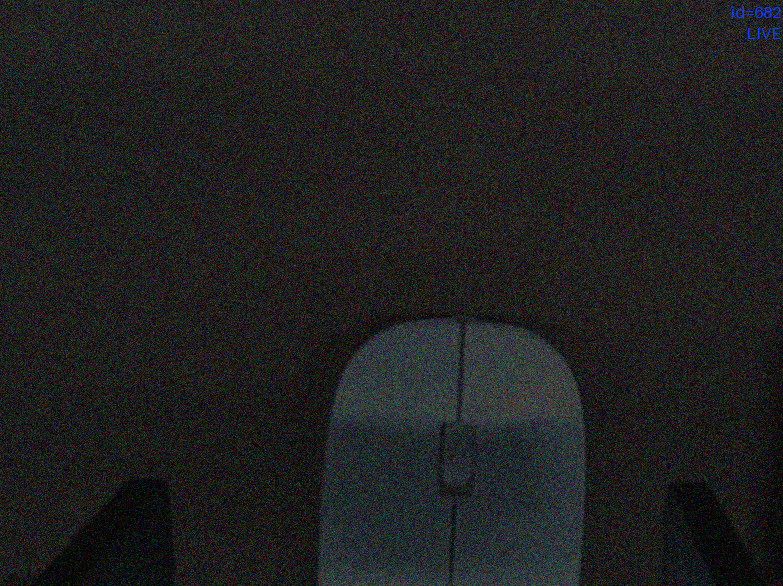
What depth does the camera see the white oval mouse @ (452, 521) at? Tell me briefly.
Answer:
The depth of the white oval mouse @ (452, 521) is 17.4 cm.
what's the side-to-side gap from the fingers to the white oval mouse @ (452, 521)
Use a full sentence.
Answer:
I need to move sideways to line up with the white oval mouse @ (452, 521), and the move is 0.6 cm right.
